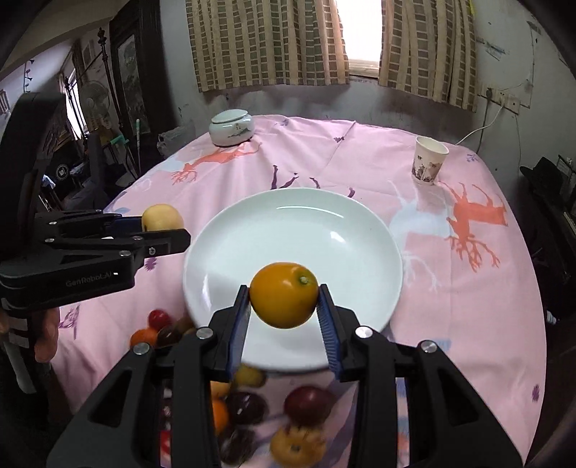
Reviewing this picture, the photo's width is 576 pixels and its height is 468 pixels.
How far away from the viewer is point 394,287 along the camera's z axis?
0.21 m

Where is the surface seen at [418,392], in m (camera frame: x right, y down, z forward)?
(0.042, 0.049, 0.047)

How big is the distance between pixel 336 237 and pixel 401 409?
0.748 feet

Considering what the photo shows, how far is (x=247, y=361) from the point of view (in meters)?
0.17

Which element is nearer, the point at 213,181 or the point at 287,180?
the point at 287,180

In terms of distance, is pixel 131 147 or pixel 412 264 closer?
pixel 412 264

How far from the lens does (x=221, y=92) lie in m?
1.17

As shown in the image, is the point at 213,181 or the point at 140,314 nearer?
the point at 140,314

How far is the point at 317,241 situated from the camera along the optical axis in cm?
29.4

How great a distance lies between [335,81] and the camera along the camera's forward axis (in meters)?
0.85

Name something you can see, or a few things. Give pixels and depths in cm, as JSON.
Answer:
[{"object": "orange fruit", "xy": [283, 294], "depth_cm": 10.5}]

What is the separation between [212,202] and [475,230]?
1.533ft

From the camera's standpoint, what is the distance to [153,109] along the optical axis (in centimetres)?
124.4

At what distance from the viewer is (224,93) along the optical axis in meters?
1.16

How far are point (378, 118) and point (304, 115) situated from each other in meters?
0.41

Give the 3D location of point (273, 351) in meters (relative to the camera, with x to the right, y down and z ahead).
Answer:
(-0.011, 0.113, 0.195)

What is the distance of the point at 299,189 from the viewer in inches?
13.12

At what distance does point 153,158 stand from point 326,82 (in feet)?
4.48
